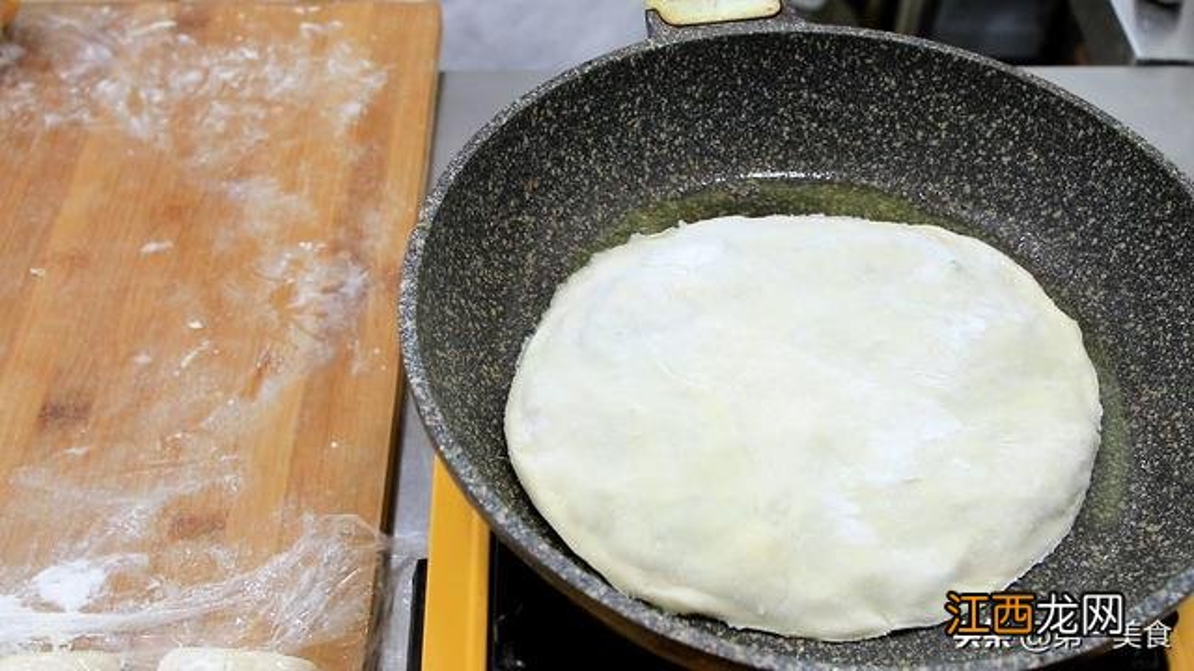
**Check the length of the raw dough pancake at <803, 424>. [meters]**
0.205

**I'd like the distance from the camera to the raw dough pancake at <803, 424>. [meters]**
0.604

